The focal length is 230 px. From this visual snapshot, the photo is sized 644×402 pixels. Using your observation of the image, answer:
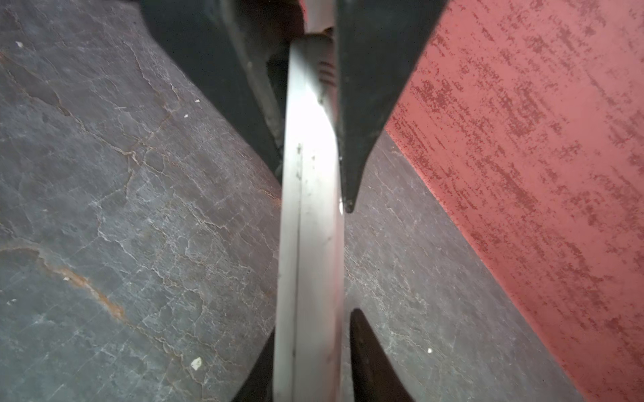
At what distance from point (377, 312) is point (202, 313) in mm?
203

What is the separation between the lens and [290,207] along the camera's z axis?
0.066 m

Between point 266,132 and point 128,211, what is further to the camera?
point 128,211

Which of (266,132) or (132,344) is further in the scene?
(132,344)

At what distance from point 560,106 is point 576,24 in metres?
0.105

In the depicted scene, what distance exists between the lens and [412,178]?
19.31 inches

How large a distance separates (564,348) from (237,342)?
69.2cm

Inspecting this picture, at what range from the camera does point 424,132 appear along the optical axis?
1.652 ft

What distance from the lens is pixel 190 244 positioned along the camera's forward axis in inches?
8.23

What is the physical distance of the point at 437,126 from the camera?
0.483 metres

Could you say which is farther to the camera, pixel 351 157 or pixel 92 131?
pixel 92 131

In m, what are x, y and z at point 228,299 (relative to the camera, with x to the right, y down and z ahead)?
(-0.081, 0.089, 0.206)

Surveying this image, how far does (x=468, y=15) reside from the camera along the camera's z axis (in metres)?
0.390

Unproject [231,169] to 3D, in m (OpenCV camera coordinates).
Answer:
(-0.102, -0.029, 0.266)

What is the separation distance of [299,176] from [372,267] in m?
0.281

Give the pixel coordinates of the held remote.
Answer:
(310, 265)

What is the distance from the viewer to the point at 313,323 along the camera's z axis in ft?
0.206

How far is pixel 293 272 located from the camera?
65mm
